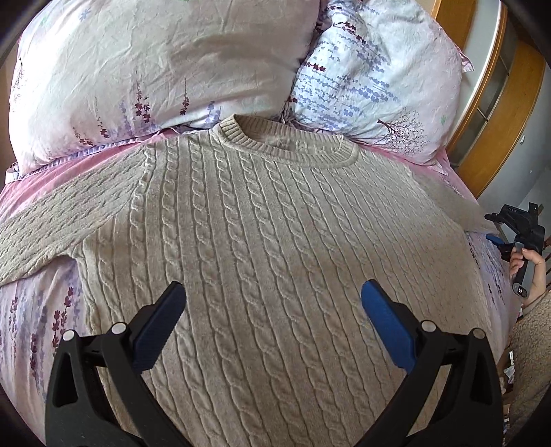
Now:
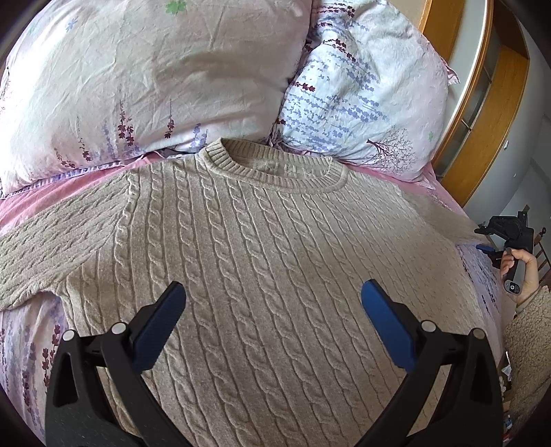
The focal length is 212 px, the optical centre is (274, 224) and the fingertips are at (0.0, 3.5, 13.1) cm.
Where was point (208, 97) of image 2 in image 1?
[221, 76]
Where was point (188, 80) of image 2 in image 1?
[202, 60]
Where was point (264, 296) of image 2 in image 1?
[268, 258]
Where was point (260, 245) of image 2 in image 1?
[268, 212]
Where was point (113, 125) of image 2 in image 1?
[130, 103]
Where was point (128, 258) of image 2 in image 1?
[143, 221]
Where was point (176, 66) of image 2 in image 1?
[190, 48]
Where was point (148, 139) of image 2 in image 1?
[164, 116]
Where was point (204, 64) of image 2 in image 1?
[216, 45]
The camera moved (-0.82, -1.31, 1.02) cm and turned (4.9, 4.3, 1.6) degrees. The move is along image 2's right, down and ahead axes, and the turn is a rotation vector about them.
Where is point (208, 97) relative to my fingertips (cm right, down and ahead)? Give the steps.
In image 1: (221, 76)
Lens distortion: too large to triangulate
Depth ≈ 20.5 cm
Right of the camera ≈ -7.6 cm
Down from the camera ≈ -14.7 cm
Offset = (right, down, depth) - fingertips = (-7.6, -14.7, 20.5) - (0.0, 3.5, 13.1) = (-7.6, -18.2, 7.4) cm
If I closed now, would that point be between the fingertips? no
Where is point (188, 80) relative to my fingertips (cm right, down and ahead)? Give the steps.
In image 1: (202, 60)
Lens distortion: too large to triangulate
Depth ≈ 17.7 cm
Right of the camera ≈ -9.3 cm
Down from the camera ≈ -15.7 cm
Offset = (right, down, depth) - fingertips = (-9.3, -15.7, 17.7) - (0.0, 3.5, 13.1) = (-9.3, -19.2, 4.6) cm
If I closed now, would that point be between the fingertips? no
